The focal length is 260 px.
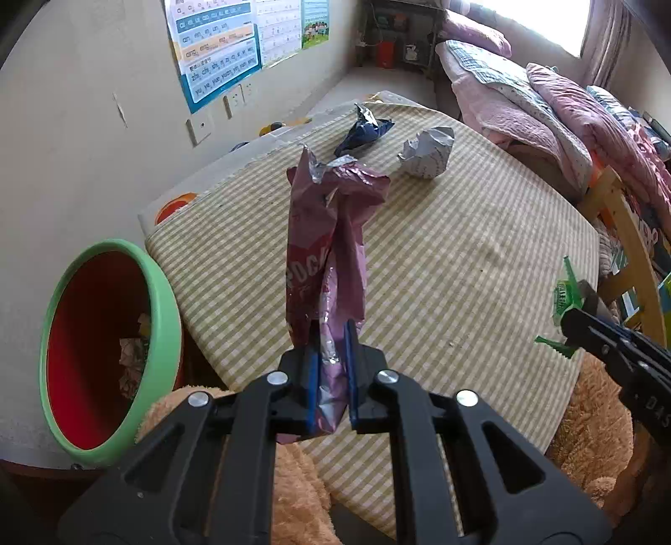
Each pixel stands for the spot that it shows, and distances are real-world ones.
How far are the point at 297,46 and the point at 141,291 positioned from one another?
1.211 m

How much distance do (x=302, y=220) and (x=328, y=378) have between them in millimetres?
66

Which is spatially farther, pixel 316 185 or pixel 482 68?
pixel 482 68

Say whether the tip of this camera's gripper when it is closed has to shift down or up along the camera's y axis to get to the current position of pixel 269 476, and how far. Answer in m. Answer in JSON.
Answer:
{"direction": "down", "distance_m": 0.017}

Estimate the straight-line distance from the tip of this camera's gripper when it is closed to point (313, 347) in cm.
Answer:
3.5

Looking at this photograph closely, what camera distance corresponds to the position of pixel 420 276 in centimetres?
23.4

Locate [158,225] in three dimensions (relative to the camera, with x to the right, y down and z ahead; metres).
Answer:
(-0.212, -0.046, 0.257)

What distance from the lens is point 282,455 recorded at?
0.123m

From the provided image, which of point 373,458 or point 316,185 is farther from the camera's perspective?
point 373,458

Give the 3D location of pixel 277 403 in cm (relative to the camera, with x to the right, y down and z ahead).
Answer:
(-1.8, 4.4, 7.2)

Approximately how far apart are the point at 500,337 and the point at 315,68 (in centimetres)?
151.6

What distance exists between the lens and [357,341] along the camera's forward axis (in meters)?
0.101

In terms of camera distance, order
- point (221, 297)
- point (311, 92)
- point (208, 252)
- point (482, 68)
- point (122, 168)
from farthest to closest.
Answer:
point (311, 92) > point (482, 68) > point (122, 168) > point (208, 252) > point (221, 297)

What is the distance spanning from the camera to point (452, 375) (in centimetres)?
18.5

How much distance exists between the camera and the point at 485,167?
0.336m

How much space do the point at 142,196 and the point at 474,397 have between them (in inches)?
26.97

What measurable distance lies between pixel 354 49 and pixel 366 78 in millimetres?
367

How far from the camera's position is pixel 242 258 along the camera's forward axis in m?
0.240

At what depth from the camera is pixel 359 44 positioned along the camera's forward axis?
1603mm

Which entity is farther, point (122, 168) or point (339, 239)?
point (122, 168)

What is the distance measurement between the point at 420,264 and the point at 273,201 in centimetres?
17.2

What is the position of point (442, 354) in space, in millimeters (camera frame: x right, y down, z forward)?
(92, 77, 195)

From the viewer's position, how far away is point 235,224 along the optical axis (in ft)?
0.862

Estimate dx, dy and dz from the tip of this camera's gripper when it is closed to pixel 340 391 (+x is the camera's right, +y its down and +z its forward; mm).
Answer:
(3, 18, -33)

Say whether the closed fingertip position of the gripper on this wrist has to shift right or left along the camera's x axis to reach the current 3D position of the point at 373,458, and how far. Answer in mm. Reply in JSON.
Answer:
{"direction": "right", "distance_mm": 30}

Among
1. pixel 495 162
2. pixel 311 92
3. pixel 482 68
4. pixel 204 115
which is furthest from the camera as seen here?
pixel 311 92

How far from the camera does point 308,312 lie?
4.56 inches
